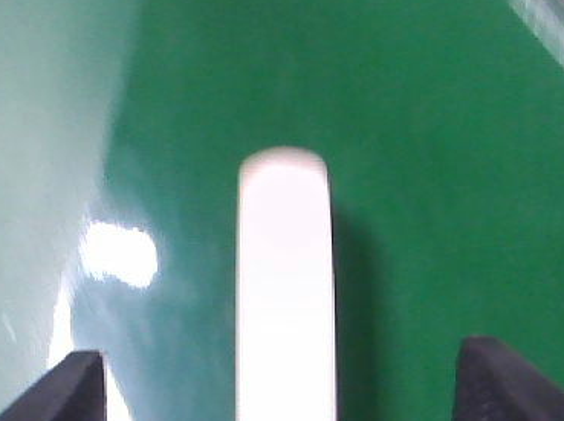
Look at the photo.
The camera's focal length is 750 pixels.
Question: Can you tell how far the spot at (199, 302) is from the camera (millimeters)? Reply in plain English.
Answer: Approximately 355 mm.

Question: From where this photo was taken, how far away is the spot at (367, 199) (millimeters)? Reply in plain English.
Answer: Around 369 mm.

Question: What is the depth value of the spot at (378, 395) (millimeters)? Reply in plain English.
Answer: 335 mm, roughly.

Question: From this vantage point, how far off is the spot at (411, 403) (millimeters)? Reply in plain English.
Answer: Roughly 333 mm.

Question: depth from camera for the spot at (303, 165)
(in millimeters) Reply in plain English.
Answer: Depth: 314 mm.

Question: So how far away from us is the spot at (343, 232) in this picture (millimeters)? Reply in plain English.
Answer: About 364 mm.

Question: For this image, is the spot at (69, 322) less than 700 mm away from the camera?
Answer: yep

